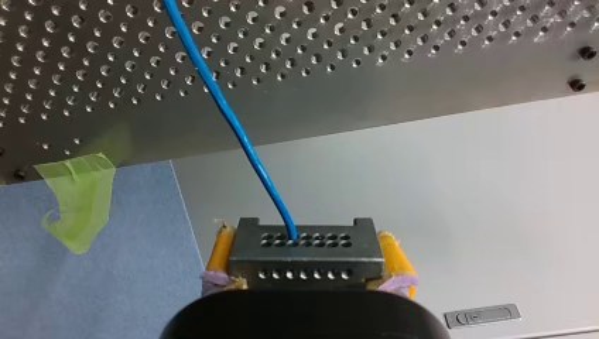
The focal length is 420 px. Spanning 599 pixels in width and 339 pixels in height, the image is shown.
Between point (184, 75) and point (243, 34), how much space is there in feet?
0.19

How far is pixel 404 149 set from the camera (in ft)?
2.05

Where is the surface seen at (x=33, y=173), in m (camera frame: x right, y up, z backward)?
(-0.253, 0.008, -0.402)

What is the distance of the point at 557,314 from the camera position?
0.69 metres

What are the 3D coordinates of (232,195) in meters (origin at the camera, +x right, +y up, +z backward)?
(-0.100, -0.021, -0.615)

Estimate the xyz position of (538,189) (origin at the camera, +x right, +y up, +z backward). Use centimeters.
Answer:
(36.6, -1.3, -65.8)

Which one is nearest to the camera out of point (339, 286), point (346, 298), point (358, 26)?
point (346, 298)

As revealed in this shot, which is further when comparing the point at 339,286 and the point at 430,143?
the point at 430,143

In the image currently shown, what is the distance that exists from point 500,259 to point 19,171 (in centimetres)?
69.9

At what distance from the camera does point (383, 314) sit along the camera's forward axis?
78 mm

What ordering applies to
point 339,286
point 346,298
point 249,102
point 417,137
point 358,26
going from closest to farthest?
1. point 346,298
2. point 339,286
3. point 358,26
4. point 249,102
5. point 417,137

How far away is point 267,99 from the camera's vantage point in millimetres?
353

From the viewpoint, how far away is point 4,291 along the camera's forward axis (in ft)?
1.86

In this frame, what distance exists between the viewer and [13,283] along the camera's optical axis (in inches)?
22.30

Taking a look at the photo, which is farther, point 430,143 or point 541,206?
point 541,206

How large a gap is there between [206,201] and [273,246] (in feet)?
1.64

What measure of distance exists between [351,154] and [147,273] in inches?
13.32

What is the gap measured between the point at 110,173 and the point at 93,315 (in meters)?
0.30

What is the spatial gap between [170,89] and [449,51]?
0.728 ft

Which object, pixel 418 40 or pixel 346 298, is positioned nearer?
pixel 346 298

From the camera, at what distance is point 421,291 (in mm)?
735

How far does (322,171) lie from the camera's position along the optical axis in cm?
65.3

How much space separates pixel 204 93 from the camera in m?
0.35
